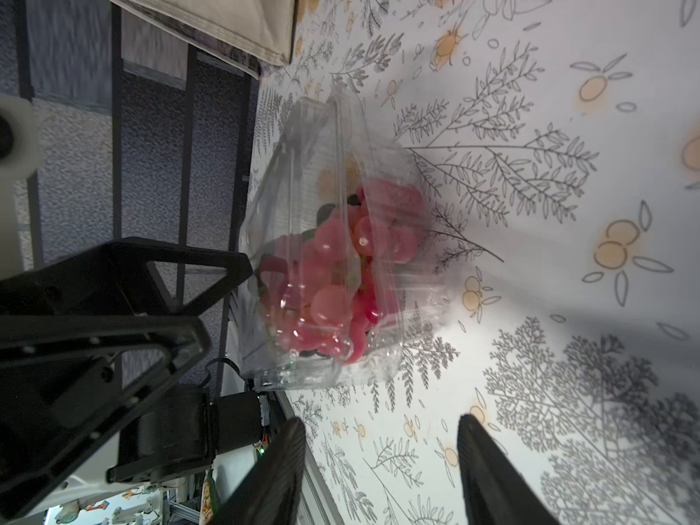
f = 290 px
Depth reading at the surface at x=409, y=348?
181mm
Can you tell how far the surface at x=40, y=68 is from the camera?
441mm
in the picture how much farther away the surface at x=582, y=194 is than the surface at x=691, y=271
25mm
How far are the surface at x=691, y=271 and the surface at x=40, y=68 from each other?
677mm
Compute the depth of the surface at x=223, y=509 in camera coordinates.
63mm
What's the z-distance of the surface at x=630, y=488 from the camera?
89mm
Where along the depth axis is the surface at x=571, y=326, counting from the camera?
105mm
